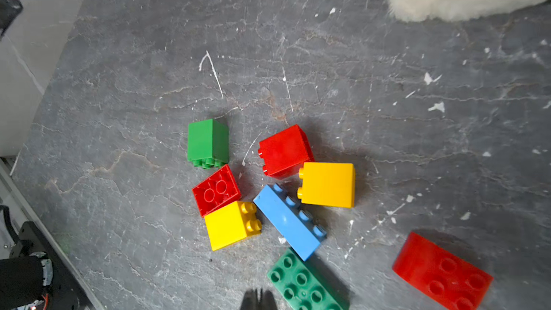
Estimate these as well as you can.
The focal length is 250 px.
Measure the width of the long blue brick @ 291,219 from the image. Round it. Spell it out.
one inch
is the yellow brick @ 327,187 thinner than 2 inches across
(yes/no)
yes
